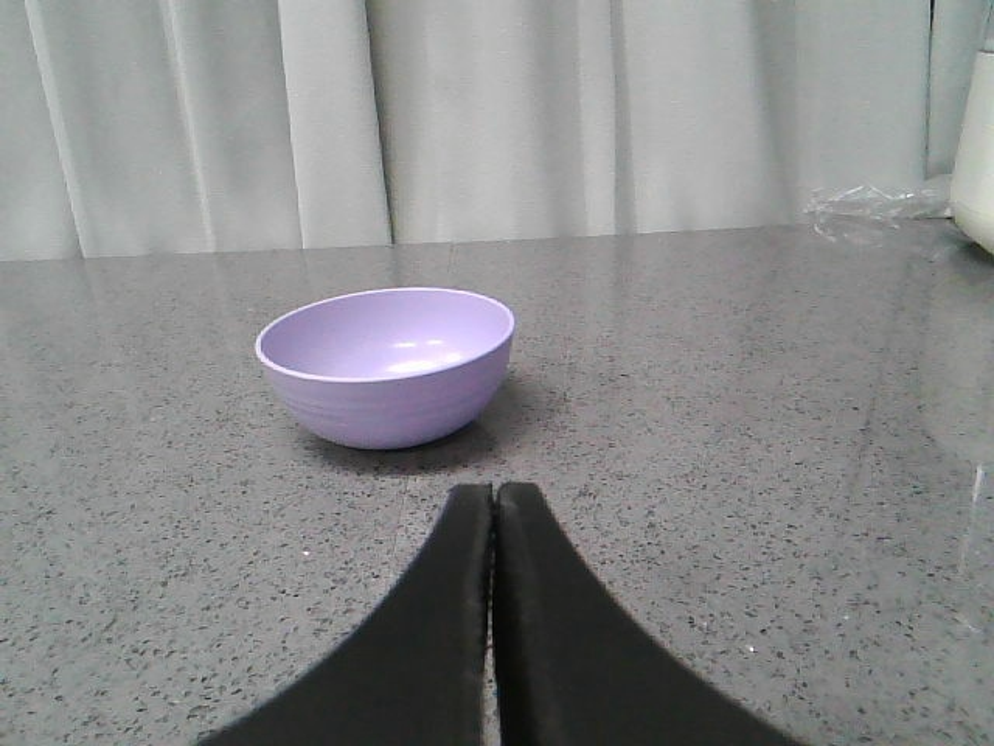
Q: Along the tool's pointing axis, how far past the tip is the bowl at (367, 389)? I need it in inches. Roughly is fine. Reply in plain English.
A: The fingertips would draw even with the bowl at (367, 389) after a forward move of 8 in.
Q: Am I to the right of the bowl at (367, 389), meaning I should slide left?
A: yes
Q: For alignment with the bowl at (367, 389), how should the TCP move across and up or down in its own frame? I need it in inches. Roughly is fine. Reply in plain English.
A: The in-plane displacement from the gripper axis to the bowl at (367, 389) amounts to 2 in to the left and 3 in down.
